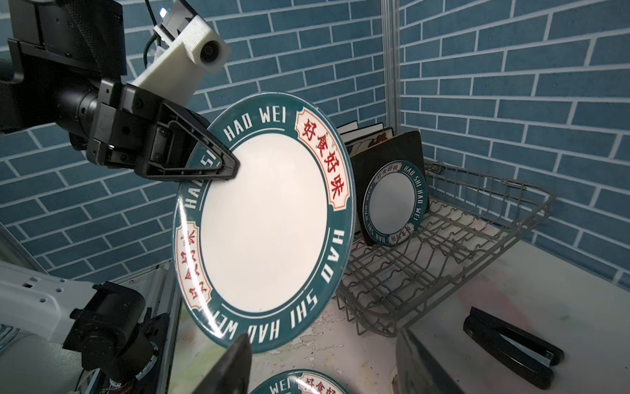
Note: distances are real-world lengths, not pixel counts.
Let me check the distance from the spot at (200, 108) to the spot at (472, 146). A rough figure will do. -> A string stretched from the spot at (200, 108) to the spot at (472, 146) would measure 66cm.
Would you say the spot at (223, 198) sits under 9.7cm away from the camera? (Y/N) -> N.
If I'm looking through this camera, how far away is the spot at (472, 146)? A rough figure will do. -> From the lens, the spot at (472, 146) is about 56cm away.
